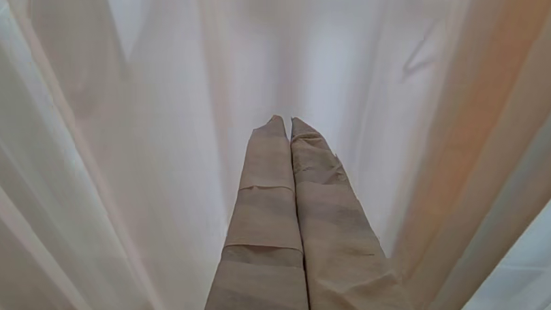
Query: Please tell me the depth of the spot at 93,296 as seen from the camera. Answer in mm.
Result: 1015 mm
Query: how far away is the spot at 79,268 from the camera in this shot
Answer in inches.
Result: 37.5 in
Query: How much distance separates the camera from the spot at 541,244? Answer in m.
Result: 0.722 m
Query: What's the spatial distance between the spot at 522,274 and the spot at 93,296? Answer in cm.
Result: 89.3 cm
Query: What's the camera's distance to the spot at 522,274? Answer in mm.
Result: 784 mm
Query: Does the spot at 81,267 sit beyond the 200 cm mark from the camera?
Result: no
